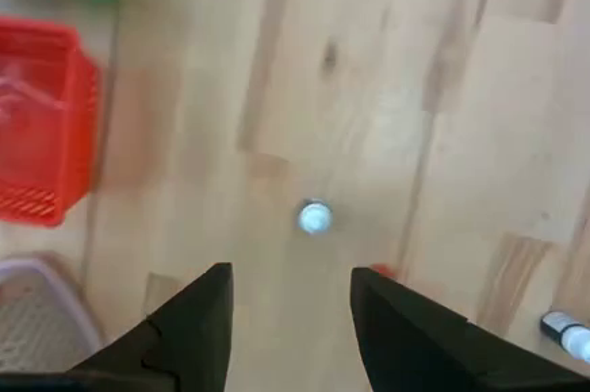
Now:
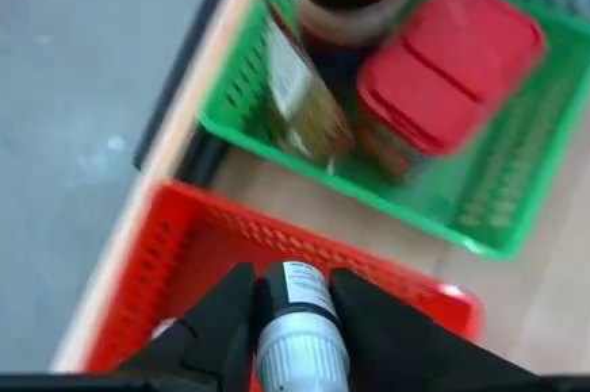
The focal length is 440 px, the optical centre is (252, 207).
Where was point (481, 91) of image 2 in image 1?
out of view
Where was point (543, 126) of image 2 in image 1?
out of view
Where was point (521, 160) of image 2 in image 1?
out of view
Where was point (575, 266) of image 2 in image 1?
[216, 4]
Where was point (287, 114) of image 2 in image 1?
out of view
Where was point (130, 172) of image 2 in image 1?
hidden
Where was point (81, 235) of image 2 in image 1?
hidden
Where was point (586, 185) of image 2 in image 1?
out of view
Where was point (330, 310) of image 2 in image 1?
on the gripper
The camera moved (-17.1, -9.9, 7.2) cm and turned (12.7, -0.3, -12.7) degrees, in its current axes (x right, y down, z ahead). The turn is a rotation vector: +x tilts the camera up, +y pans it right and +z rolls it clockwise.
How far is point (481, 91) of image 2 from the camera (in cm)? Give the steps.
Match in image 1: out of view, so can't triangulate
Estimated depth ≈ 16.4 cm
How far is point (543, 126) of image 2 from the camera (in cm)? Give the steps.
Match in image 1: out of view, so can't triangulate
Estimated depth ≈ 19.8 cm
